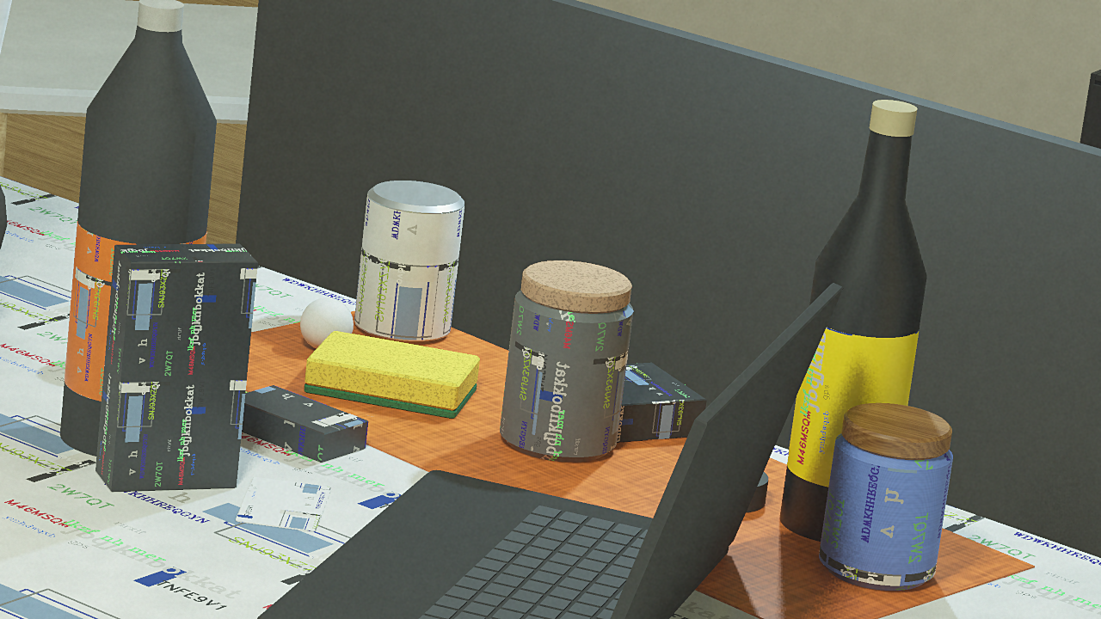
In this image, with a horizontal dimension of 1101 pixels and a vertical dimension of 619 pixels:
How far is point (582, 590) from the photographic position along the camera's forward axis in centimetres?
255.2

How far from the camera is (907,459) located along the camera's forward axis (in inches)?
103.08

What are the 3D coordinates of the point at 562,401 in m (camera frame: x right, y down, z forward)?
(0.008, 0.064, 2.794)

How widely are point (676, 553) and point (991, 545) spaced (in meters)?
0.385

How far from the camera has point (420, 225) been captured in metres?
2.992

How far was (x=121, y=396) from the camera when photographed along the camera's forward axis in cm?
264.0

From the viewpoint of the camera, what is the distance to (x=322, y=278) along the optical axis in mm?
3592

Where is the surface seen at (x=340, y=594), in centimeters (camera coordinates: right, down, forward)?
(-13.2, 17.9, 249.9)

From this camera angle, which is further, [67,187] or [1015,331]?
[67,187]

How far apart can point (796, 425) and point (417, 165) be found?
854 millimetres

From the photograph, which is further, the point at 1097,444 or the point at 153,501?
the point at 1097,444

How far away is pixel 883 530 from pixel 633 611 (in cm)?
29.6

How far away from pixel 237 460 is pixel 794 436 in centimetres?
38.0

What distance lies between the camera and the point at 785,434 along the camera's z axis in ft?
10.888

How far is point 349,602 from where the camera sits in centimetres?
248.9

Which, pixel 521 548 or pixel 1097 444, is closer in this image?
pixel 521 548

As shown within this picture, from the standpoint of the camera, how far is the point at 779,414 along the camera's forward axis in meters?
2.603
